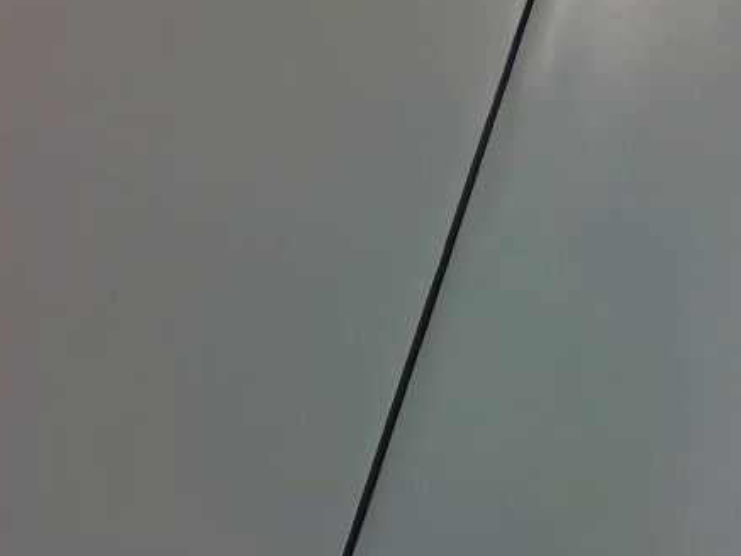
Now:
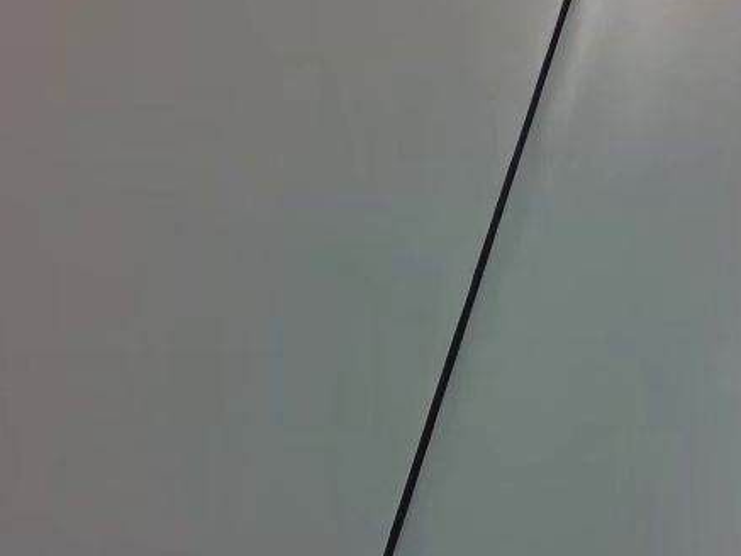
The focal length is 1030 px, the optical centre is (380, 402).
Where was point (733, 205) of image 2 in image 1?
[708, 176]
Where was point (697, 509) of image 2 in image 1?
[670, 485]
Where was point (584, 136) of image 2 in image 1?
[556, 106]
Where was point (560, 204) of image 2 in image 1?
[532, 175]
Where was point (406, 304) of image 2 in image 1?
[373, 277]
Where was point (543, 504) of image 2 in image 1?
[513, 481]
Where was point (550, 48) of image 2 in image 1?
[522, 16]
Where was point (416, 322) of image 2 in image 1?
[383, 297]
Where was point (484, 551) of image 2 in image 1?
[452, 530]
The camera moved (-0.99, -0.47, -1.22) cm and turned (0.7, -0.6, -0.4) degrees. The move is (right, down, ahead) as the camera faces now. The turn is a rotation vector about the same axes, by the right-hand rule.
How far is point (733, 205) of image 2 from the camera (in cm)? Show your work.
Same point in image 1: (708, 176)
Lens distortion: small
With the camera's turn undone = (708, 176) rotated by (-0.7, 0.6, 0.4) degrees = (721, 191)
Disparity in y = 191 - 205 = -14 px
Pixels from centre = 191 - 402 = -211 px
Depth = (focal length × move down - pixels from centre × move ahead) / disparity = (1030 × (-0.47) - (-211) × (-1.22)) / (-14) = (-484.1 - 257.42) / (-14) = -741.52 / (-14) = 53.0 cm
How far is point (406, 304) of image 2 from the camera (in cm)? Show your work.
Same point in image 1: (373, 277)
Lens distortion: small
With the camera's turn undone = (373, 277) rotated by (-0.7, 0.6, 0.4) degrees = (385, 290)
Disparity in x = 385 - 406 = -21 px
Pixels from centre = 385 - 380 = 5 px
Depth = (focal length × move right - pixels from centre × move ahead) / disparity = (1030 × (-0.99) - 5 × (-1.22)) / (-21) = (-1019.7 - (-6.1)) / (-21) = -1013.6 / (-21) = 48.3 cm
